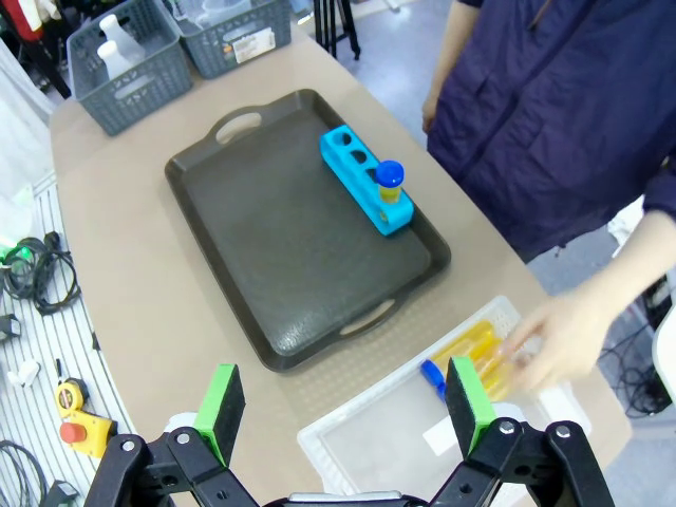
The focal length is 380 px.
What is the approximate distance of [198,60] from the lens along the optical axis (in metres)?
0.621

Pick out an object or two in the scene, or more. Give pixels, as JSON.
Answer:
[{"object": "tubes", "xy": [475, 354]}]

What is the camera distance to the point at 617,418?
423mm

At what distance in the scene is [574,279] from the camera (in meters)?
1.452

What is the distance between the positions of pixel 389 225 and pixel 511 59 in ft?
0.938

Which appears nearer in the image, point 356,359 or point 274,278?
point 356,359

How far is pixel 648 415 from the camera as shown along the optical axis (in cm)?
118.3

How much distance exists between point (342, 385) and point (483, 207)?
15.07 inches

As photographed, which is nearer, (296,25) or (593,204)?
(593,204)

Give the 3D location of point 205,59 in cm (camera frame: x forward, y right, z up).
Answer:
(62.3, -25.1, 37.8)

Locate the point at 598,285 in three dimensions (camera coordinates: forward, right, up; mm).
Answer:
(337, 271, -26)

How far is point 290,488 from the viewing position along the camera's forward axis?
42.0 centimetres

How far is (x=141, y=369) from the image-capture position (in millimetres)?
481

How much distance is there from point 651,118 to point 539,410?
0.396 metres

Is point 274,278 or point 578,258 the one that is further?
point 578,258

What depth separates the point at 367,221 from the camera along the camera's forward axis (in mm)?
544

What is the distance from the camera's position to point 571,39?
1.121 feet

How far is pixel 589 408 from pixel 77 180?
3.116 feet
